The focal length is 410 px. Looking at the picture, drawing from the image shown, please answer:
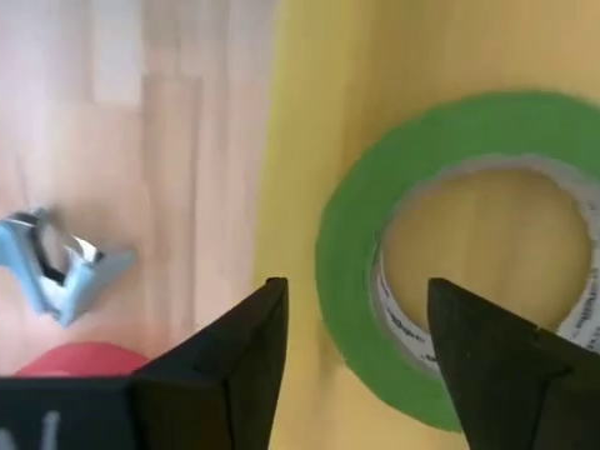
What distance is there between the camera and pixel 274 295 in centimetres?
9.3

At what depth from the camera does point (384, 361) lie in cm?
14.4

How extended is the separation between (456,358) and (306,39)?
121mm

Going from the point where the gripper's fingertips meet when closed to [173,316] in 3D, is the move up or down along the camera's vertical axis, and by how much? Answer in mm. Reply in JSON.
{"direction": "down", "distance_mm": 23}

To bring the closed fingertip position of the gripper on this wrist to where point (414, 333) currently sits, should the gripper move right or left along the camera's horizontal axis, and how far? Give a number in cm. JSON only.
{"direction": "right", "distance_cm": 2.7}

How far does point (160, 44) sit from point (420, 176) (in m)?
0.12

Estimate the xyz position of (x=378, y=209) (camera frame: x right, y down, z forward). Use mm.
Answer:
(26, -5, 132)

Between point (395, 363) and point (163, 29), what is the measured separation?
0.511ft

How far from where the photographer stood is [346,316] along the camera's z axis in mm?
143

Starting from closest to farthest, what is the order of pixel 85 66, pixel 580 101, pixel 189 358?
pixel 189 358 < pixel 580 101 < pixel 85 66

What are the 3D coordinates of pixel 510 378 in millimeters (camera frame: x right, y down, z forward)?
(35, 25, 64)

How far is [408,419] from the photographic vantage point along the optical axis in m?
0.17

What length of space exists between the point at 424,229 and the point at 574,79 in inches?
2.80

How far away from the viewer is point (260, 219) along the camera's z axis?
0.560ft

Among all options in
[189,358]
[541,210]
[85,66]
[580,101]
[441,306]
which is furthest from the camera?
[85,66]

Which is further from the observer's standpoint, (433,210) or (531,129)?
(433,210)

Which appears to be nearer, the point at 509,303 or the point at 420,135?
the point at 420,135

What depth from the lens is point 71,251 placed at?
19.0 centimetres

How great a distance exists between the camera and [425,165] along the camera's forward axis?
4.94 inches

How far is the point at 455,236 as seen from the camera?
0.488ft

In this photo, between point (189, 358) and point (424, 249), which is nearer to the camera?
point (189, 358)

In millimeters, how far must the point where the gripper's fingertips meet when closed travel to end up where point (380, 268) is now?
36

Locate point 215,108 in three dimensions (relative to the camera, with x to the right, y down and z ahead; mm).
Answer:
(-34, -47, 165)

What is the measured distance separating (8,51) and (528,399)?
0.739ft

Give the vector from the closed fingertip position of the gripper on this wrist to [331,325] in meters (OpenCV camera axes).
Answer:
(-0.005, 0.016, 0.036)

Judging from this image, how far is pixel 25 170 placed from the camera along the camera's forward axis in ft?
0.63

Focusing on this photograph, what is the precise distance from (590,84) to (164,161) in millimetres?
163
